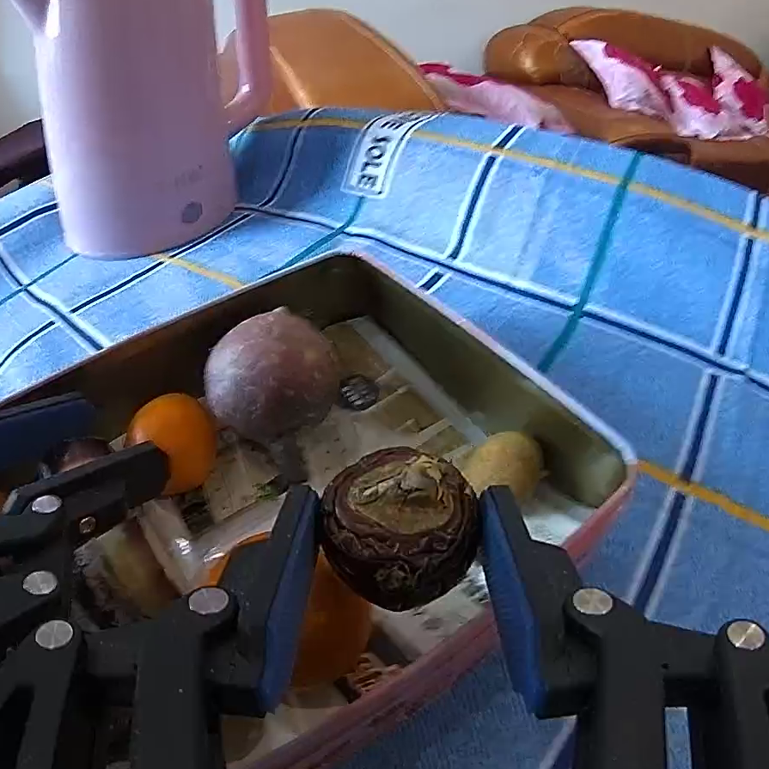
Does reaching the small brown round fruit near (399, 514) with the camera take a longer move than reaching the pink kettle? no
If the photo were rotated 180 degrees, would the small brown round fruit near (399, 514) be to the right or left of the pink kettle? left
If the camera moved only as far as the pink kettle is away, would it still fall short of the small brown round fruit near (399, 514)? no
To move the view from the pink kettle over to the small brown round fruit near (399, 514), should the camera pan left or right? right
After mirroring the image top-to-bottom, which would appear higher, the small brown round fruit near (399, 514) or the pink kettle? the small brown round fruit
